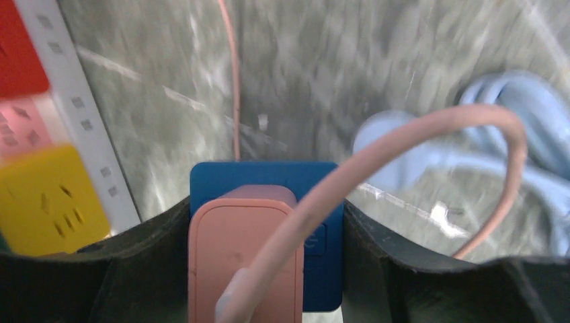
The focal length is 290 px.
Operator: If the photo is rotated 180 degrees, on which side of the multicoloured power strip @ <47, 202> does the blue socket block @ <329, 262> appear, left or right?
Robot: Left
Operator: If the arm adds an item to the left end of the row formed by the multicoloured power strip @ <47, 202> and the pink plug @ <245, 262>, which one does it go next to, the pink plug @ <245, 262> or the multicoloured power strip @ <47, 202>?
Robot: The multicoloured power strip
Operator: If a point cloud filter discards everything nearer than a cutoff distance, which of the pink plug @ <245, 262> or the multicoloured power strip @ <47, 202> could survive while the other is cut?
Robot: The multicoloured power strip
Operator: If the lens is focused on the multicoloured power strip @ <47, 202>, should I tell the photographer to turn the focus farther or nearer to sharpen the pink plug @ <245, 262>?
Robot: Nearer
